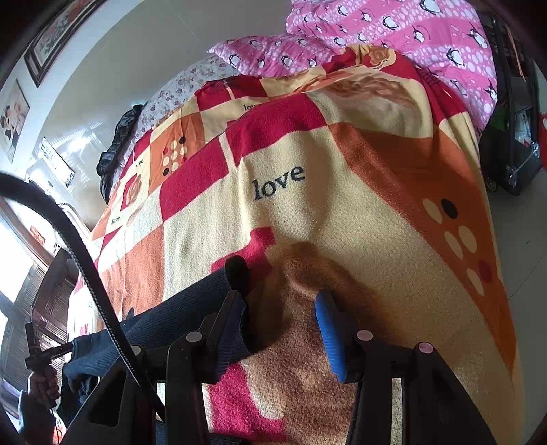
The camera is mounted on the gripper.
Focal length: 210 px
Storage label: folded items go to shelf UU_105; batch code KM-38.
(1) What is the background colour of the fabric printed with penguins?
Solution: Bright pink
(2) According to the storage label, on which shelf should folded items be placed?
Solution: Folded items should be placed on shelf UU_105.
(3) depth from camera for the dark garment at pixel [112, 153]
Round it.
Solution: 0.78m.
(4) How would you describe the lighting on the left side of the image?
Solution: The left side is brightly lit, with strong light that looks like daylight coming in.
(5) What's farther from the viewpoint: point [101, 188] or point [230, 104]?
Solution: Point [101, 188].
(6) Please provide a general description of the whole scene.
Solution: The photo shows a bed-like surface covered with a multicoloured patterned blanket, with a dark piece of fabric lying on it. Black gripper jaws extend into the lower part of the view, and another gripper-like device is visible at the lower left. Further patterned bedding and pictures on a wall appear in the background.
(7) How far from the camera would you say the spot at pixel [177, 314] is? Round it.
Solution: 0.14m.
